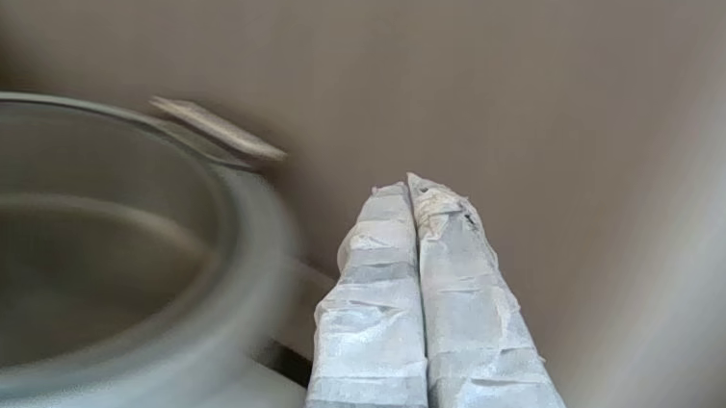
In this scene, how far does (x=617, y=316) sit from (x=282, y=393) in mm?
260

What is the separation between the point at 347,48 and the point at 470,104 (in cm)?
10.8

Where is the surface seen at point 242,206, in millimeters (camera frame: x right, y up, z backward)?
(-82, -2, -410)

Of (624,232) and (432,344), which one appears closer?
(432,344)

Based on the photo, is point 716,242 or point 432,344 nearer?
point 432,344

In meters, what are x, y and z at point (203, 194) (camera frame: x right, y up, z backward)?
(-0.113, 0.006, -0.430)

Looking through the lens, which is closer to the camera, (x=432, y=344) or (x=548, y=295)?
(x=432, y=344)

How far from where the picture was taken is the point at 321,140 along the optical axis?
1.697 ft

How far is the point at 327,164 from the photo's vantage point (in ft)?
1.71

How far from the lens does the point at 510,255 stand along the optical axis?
1.533ft

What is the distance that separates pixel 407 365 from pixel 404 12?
0.41m

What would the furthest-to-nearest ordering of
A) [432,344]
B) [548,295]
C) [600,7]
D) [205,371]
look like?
[548,295]
[600,7]
[205,371]
[432,344]

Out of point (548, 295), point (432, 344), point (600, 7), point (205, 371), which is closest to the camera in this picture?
point (432, 344)

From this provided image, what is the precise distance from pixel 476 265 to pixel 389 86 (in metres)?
0.39

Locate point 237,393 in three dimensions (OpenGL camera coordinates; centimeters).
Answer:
(-6.5, -9.7, -30.9)

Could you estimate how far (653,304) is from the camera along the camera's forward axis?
0.43 meters

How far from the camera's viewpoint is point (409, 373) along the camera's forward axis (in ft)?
0.26

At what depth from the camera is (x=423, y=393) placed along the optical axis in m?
0.08

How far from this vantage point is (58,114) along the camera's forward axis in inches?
18.58

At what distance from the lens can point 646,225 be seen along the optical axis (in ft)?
1.37

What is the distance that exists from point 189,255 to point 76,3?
328 millimetres

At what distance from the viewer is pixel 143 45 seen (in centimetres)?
58.0

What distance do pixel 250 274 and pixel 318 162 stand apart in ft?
0.60
